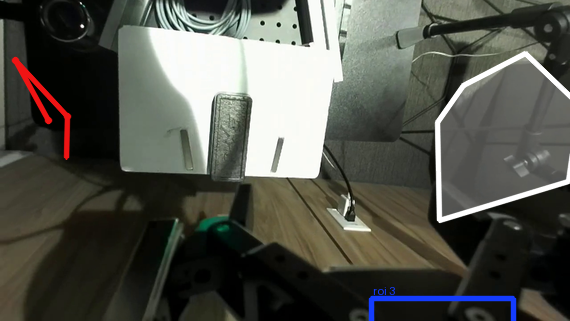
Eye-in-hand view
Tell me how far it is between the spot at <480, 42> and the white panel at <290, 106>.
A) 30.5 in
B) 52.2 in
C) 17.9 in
B
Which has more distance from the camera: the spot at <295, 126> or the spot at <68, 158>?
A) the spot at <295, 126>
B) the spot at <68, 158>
B
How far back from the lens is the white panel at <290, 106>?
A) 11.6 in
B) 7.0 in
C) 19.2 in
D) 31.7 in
C
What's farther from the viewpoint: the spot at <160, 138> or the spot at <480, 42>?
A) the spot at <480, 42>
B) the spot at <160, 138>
A
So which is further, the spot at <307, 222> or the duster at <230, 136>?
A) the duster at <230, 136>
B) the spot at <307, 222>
B
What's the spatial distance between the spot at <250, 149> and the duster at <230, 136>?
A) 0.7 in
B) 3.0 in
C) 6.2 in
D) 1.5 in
D
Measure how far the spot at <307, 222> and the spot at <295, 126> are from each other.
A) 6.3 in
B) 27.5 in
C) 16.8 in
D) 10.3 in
C
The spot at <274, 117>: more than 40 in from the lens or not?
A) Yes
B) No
B
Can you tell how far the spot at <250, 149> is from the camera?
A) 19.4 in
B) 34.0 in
A
